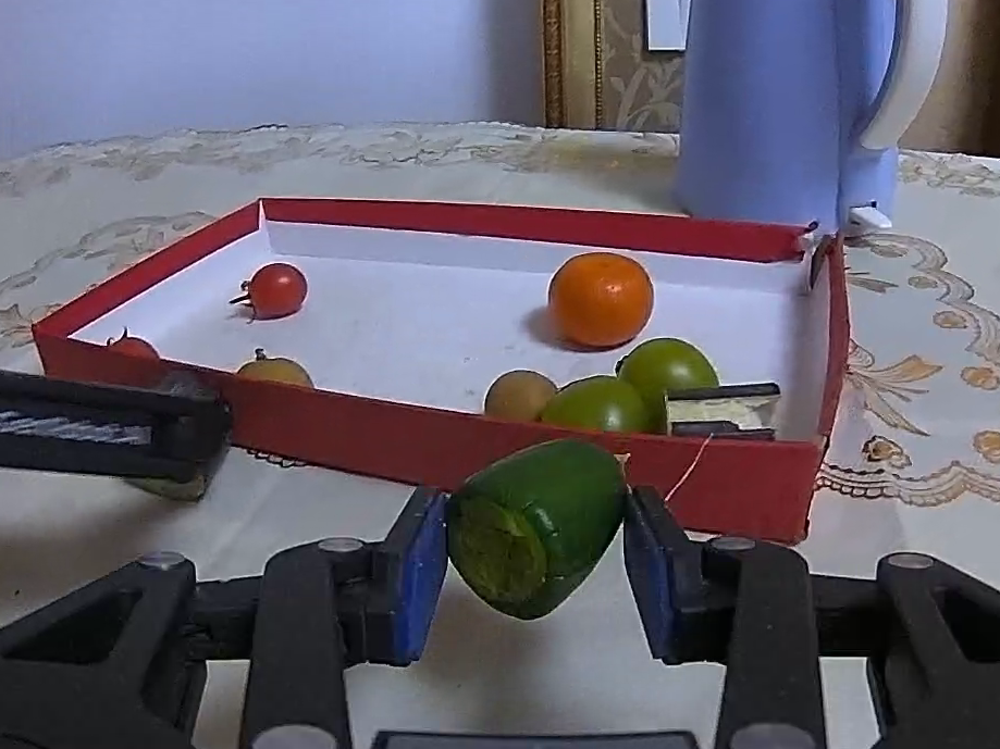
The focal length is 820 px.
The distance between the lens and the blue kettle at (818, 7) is 16 inches.
